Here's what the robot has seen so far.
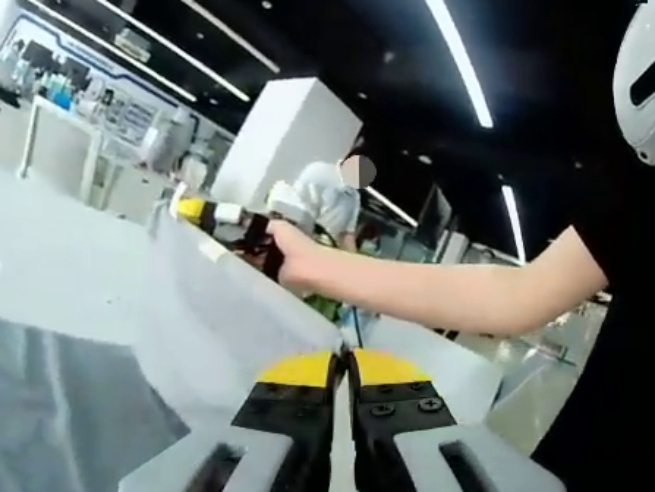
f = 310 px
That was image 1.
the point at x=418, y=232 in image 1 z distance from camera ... 189 cm.
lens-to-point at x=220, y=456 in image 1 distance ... 6 cm.
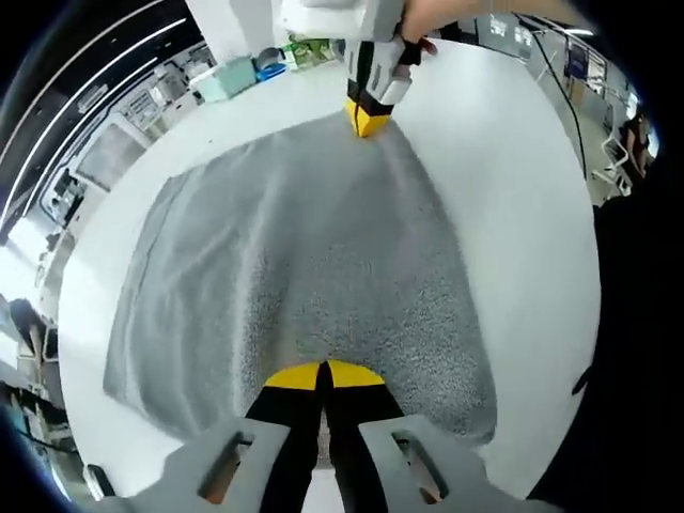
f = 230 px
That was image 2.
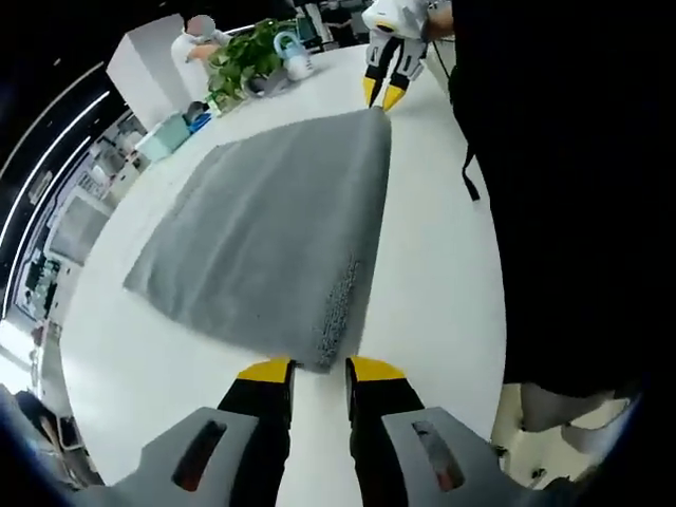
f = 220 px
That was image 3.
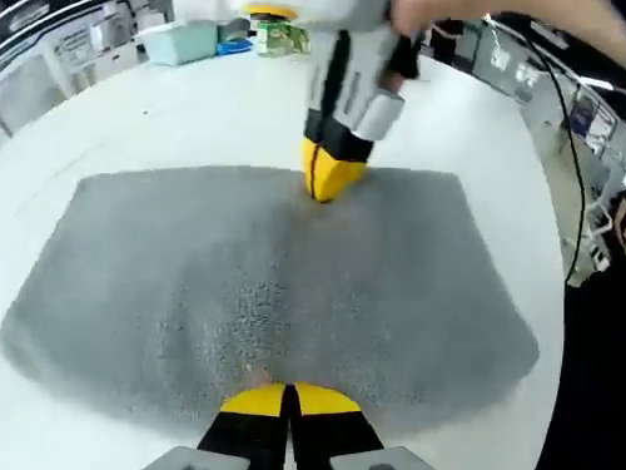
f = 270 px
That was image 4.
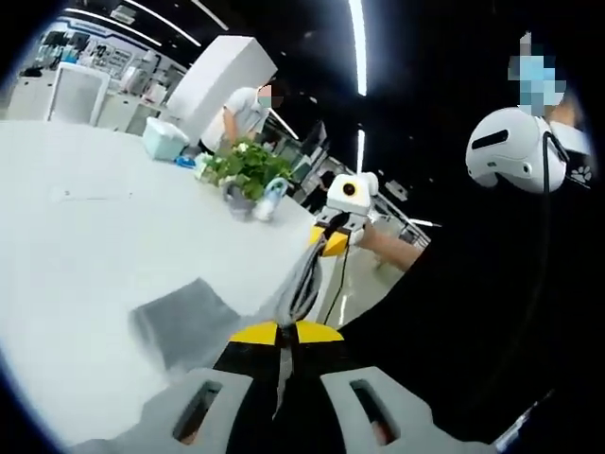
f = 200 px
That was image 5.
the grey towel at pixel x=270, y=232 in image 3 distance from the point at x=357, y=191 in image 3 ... 9 cm.
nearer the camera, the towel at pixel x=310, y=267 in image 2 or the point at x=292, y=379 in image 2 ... The point at x=292, y=379 in image 2.
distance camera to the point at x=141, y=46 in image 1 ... 444 cm.
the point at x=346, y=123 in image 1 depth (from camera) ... 388 cm.
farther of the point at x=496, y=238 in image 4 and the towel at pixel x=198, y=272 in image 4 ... The point at x=496, y=238 in image 4.
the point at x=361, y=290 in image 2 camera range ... 13 cm.
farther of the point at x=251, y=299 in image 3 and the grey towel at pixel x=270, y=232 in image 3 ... The grey towel at pixel x=270, y=232 in image 3.
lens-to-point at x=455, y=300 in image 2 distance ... 12 cm.
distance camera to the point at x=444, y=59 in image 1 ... 221 cm.
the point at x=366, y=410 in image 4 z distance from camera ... 11 cm.
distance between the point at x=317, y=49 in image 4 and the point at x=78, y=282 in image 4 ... 24 cm.
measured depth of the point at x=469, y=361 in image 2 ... 10 cm.
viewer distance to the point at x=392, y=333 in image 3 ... 13 cm.
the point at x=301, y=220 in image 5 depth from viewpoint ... 138 cm.
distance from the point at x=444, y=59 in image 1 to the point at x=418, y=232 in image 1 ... 163 cm.
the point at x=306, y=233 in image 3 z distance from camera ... 19 cm.
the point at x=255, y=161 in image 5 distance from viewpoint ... 79 cm.
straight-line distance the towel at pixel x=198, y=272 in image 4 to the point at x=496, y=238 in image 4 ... 26 cm.
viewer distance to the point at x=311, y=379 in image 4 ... 12 cm.
